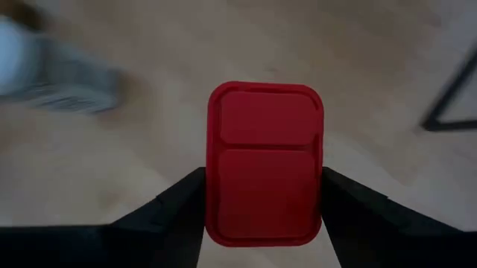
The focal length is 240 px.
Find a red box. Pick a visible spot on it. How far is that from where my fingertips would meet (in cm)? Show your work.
Where the fingertips would meet: at (264, 175), depth: about 10.9 cm
Red box: at (265, 115), depth: about 9.3 cm
Ahead = object depth - fingertip depth = 9.3 - 10.9 = -1.6 cm
Right of the fingertips: about -0.1 cm
Down from the fingertips: about -2.6 cm
Straight-line distance = sqrt(ahead^2 + right^2 + down^2) = sqrt((-1.6)^2 + (-0.1)^2 + (-2.6)^2) = 3.1 cm
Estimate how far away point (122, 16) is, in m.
0.244
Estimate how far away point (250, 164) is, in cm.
9.2
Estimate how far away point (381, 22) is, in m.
0.219
